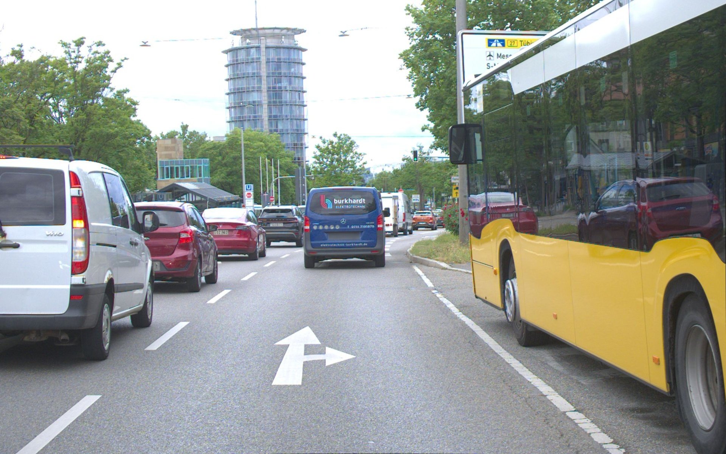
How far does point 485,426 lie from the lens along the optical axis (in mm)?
8781

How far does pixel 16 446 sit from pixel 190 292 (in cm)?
1340

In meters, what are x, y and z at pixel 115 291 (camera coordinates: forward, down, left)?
(12.08, 0.64, 2.28)

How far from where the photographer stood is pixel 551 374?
1126 cm

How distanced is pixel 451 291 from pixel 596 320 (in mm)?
12127

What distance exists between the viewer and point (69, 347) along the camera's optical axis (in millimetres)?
11477

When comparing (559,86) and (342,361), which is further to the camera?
(342,361)

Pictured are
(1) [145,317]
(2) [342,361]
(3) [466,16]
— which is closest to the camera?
(2) [342,361]

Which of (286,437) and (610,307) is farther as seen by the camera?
(610,307)

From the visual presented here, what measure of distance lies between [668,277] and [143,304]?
24.5 ft

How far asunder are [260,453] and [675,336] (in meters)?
2.61

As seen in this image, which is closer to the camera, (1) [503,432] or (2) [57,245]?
(1) [503,432]

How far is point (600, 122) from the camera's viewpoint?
1533 centimetres

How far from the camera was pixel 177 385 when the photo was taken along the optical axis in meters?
10.9

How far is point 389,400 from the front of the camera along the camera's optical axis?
1003 centimetres

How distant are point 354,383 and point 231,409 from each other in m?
1.58

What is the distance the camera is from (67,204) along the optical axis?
11.3 m

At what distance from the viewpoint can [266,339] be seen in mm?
14352

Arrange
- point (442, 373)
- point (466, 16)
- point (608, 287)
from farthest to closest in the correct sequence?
point (466, 16) > point (442, 373) > point (608, 287)

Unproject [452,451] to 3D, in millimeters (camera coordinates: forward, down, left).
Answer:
(7883, 1384, -556)

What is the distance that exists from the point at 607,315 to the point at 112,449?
3.68 metres

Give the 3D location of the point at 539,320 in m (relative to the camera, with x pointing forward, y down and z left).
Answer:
(12.22, 0.92, -1.68)

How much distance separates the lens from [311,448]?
8.10m
